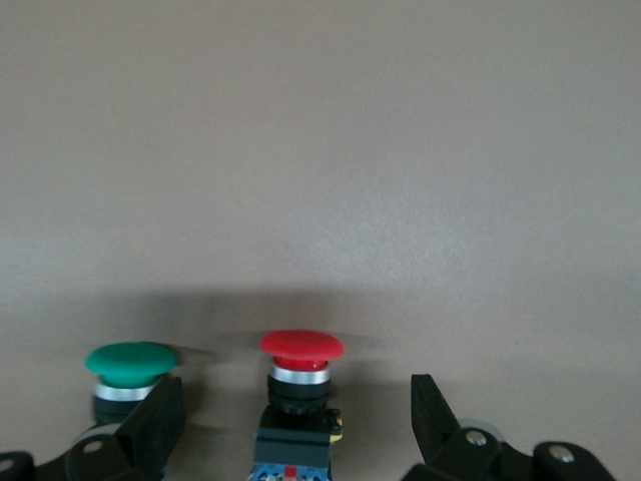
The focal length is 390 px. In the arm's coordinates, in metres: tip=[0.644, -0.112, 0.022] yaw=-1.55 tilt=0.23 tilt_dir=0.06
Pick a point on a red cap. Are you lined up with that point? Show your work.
Red cap: at (298, 350)
Spot straight below the gripper: (298, 376)
Error right in the picture ≈ 0.000 m
Error up in the picture ≈ 0.012 m
Picture right, in the arm's axes = (cos(yaw), sin(yaw)) = (cos(-1.55), sin(-1.55)) = (0.021, -1.000)
Picture up, in the arm's axes = (-sin(yaw), cos(yaw)) = (1.000, 0.021)
Move = error right × picture right + error up × picture up = 0.000 × (0.021, -1.000) + 0.012 × (1.000, 0.021) = (0.012, 0.000) m
Target = tip + move = (0.644, -0.112) + (0.012, 0.000) = (0.656, -0.112) m
Distance to move = √(0.012² + 0.000²) = 0.012 m
Lined up (within 0.02 m)? 0.012 < 0.02, so yes
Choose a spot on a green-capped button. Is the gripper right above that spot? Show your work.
Green-capped button: at (125, 365)
Spot straight below the gripper: (298, 376)
Error right in the picture ≈ -0.079 m
Error up in the picture ≈ 0.007 m
Picture right, in the arm's axes = (cos(yaw), sin(yaw)) = (cos(-1.55), sin(-1.55)) = (0.021, -1.000)
Picture up, in the arm's axes = (-sin(yaw), cos(yaw)) = (1.000, 0.021)
Move = error right × picture right + error up × picture up = -0.079 × (0.021, -1.000) + 0.007 × (1.000, 0.021) = (0.005, 0.079) m
Target = tip + move = (0.644, -0.112) + (0.005, 0.079) = (0.649, -0.033) m
Distance to move = √(0.005² + 0.079²) = 0.079 m
Lined up (within 0.02 m)? 0.079 ≥ 0.02, so no
